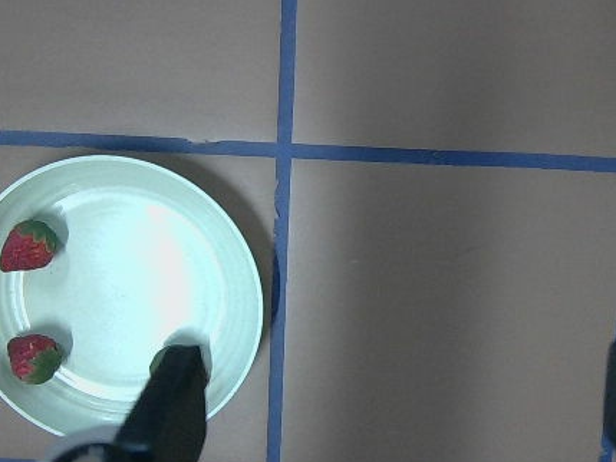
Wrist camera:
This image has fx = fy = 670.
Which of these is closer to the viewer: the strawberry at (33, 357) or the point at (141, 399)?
The point at (141, 399).
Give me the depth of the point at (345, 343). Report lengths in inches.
18.4 in.
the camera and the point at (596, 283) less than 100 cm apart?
Yes.
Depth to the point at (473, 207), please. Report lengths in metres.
0.441 m.
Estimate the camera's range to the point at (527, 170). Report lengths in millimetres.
433 mm.
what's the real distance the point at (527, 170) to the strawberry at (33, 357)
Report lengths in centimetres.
34.4 cm.
